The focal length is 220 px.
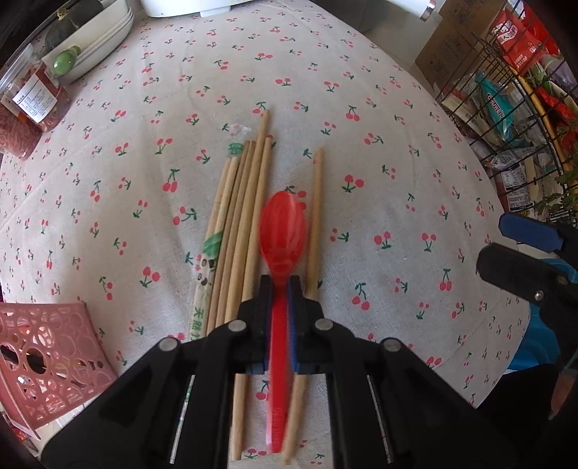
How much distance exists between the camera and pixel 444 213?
0.144 metres

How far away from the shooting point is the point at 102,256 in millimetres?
123

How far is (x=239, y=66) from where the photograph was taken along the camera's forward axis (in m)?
0.165

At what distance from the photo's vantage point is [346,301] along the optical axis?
0.128m

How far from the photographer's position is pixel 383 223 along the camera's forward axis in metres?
0.141

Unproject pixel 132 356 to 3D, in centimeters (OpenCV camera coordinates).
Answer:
(-10.3, 9.1, 11.0)

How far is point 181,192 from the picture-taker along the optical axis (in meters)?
0.137

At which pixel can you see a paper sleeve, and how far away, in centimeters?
[208, 266], 12.4 centimeters

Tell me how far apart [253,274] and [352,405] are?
0.092m

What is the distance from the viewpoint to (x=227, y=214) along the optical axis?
0.436 ft

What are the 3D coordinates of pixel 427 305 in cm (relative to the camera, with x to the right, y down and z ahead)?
(10.9, 5.7, 12.9)

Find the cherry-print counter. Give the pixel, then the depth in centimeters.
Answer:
[361, 126], 15.7 centimeters

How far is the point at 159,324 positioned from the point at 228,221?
0.082 meters

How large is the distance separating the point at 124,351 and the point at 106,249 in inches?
2.96

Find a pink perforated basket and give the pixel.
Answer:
[46, 356]

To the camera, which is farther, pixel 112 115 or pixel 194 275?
pixel 112 115

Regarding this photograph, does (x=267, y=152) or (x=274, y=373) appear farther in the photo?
(x=267, y=152)

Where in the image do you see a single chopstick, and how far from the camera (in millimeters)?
(315,216), 138 millimeters

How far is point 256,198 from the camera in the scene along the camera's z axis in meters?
0.136

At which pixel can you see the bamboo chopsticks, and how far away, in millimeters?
[245,202], 134 millimeters

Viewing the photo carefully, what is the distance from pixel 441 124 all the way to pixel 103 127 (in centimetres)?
33.3

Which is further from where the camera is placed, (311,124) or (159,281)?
(311,124)

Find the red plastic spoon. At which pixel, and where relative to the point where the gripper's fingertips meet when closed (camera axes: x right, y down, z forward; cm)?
(284, 231), offset (0.3, -3.2, -0.5)
